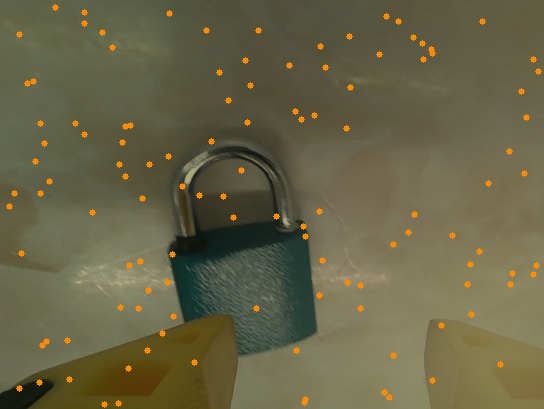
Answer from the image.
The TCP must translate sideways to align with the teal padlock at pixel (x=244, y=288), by 23 millimeters left.
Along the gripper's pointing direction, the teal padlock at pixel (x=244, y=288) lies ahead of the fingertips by 22 millimeters.
